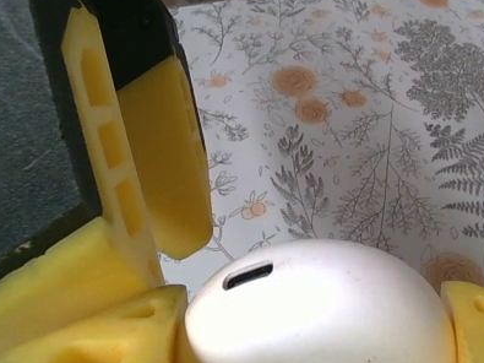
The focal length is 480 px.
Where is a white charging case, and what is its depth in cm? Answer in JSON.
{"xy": [309, 331], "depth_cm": 6.7}
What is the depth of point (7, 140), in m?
0.06
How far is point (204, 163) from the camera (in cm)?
15.8
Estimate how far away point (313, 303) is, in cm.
6.9
